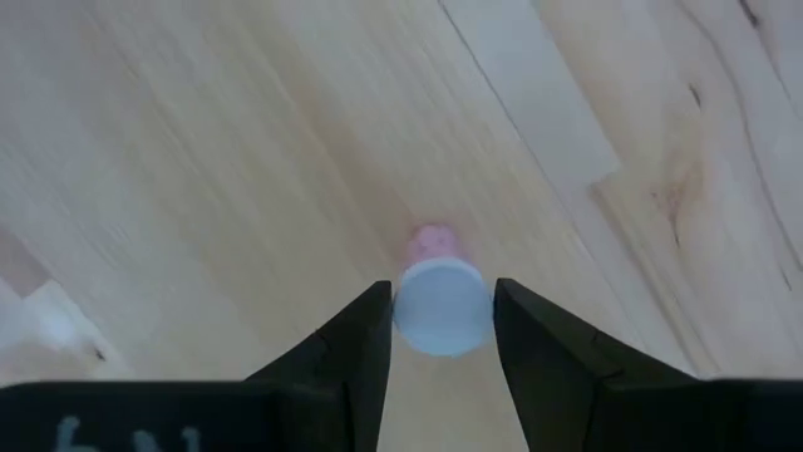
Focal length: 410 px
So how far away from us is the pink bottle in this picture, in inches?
4.1 in
